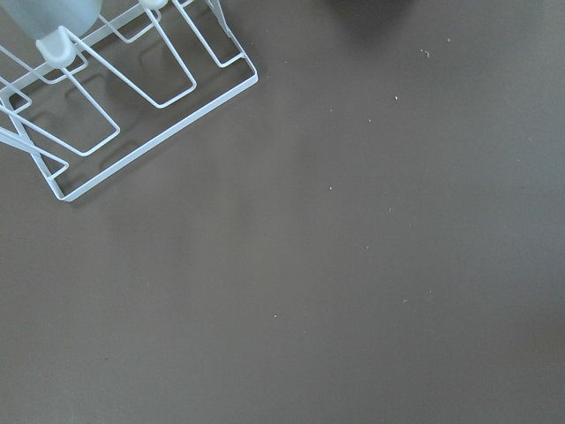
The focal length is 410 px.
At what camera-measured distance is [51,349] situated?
393mm

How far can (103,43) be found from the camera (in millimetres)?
421

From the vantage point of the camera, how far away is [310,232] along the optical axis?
1.294ft

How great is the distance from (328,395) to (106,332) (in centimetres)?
21.8

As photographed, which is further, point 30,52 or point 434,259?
point 30,52

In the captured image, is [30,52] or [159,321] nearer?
[159,321]

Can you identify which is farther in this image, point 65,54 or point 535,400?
point 535,400

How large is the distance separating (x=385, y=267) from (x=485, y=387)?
0.140 m

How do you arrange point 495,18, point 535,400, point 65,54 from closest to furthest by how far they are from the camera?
point 65,54 → point 535,400 → point 495,18

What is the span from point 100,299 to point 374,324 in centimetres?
26.3

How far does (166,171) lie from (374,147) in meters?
0.206

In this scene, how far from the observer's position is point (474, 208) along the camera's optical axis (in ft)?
1.281

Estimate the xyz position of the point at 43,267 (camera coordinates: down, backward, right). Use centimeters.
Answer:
(5.2, -40.1, -23.4)

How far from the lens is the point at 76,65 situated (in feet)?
1.375

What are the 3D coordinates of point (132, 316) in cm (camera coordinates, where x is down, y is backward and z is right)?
(9.8, -39.3, -14.4)

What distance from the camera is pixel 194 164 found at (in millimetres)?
405

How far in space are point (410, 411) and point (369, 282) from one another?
122 mm

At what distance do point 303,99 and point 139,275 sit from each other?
0.235 metres

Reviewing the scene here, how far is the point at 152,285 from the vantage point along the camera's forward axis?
0.395 meters

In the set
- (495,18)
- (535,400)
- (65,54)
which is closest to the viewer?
(65,54)

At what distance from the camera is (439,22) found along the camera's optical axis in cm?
41.0

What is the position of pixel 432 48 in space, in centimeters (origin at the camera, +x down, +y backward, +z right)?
(-16.5, -40.8, 14.8)

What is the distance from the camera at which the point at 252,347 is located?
38.6 cm
